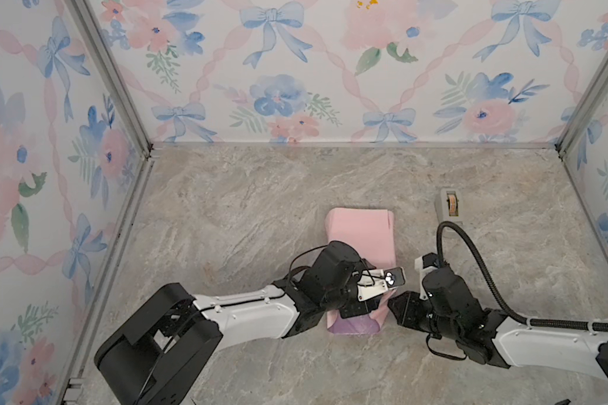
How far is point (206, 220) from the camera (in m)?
1.08
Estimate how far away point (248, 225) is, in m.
1.08
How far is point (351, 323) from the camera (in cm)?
91.6
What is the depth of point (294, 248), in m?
1.03
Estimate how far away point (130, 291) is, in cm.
95.9
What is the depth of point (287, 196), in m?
1.14
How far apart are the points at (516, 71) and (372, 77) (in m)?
0.36
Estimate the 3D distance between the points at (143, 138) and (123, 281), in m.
0.44
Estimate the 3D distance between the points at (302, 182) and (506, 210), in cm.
52.9
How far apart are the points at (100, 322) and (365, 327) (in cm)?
56.3
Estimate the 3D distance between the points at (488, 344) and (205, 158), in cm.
87.3
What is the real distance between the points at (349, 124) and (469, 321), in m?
0.69
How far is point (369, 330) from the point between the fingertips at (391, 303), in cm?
7.3
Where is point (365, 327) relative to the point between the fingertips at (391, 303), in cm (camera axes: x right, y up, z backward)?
-5.4, -5.0, 0.4
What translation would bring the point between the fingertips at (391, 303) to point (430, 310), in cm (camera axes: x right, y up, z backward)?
5.2, 1.9, 12.9
